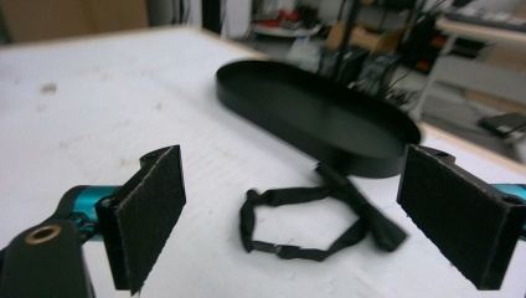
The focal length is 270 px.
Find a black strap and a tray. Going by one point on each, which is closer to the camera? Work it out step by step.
Black strap: at (390, 235), depth ≈ 21.7 cm
Tray: at (352, 132), depth ≈ 35.7 cm
Depths: 21.7 < 35.7
Closer: black strap
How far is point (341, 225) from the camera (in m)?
0.235
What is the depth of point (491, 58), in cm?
194.1
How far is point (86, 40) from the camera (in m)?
0.532
